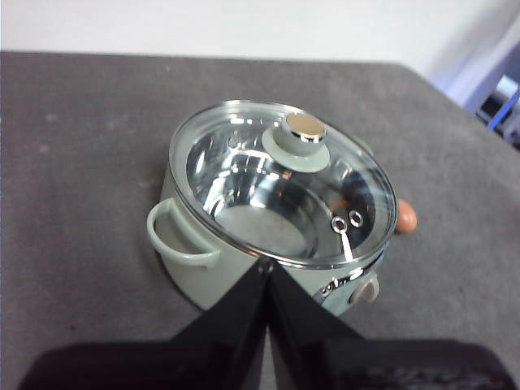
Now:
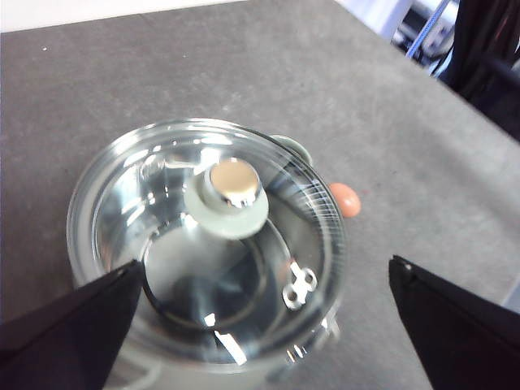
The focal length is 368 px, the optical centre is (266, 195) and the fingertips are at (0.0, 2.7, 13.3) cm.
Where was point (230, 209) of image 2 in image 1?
[298, 146]
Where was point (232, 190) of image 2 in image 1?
[303, 132]
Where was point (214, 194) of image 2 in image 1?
[288, 131]
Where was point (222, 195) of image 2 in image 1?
[294, 132]
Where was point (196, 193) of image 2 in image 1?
[273, 139]
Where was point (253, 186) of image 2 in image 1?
[319, 134]
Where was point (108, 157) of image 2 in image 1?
[212, 114]
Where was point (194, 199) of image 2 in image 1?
[271, 142]
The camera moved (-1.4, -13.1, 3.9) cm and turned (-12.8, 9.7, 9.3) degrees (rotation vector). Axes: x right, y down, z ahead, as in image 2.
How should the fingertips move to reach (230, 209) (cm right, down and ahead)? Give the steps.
Same point in image 1: (298, 146)
Lens distortion: small
Without the rotation = (298, 146) rotated by (12.8, -9.7, -9.3) degrees = (220, 59)
Parallax in y = 59 - 209 = -150 px
Pixels from centre = 59 - 195 = -136 px
Depth = (focal length * move down - pixels from centre * move ahead) / parallax = (368 * (-13.1) - (-136) * 3.9) / (-150) = (-4820.8 - (-530.4)) / (-150) = -4290.4 / (-150) = 28.6 cm
Right of the camera = (x - centre x) * depth / focal length = (230 - 266) * 28.6 / 368 = -2.8 cm
Down from the camera = (y - centre y) * depth / focal length = (209 - 195) * 28.6 / 368 = 1.1 cm
From the fingertips = (right, down, depth) - fingertips = (-2.8, 1.1, 28.6) - (0.0, 2.7, 13.3) = (-2.8, -1.6, 15.3) cm
Between the fingers? no
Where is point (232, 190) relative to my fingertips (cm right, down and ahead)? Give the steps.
Same point in image 1: (303, 132)
Lens distortion: small
Without the rotation = (303, 132) rotated by (12.8, -9.7, -9.3) degrees = (223, 42)
Parallax in y = 42 - 190 = -148 px
Pixels from centre = 42 - 195 = -153 px
Depth = (focal length * move down - pixels from centre * move ahead) / parallax = (368 * (-13.1) - (-153) * 3.9) / (-148) = (-4820.8 - (-596.7)) / (-148) = -4224.1 / (-148) = 28.5 cm
Right of the camera = (x - centre x) * depth / focal length = (232 - 266) * 28.5 / 368 = -2.6 cm
Down from the camera = (y - centre y) * depth / focal length = (190 - 195) * 28.5 / 368 = -0.4 cm
From the fingertips = (right, down, depth) - fingertips = (-2.6, -0.4, 28.5) - (0.0, 2.7, 13.3) = (-2.6, -3.1, 15.2) cm
Between the fingers? no
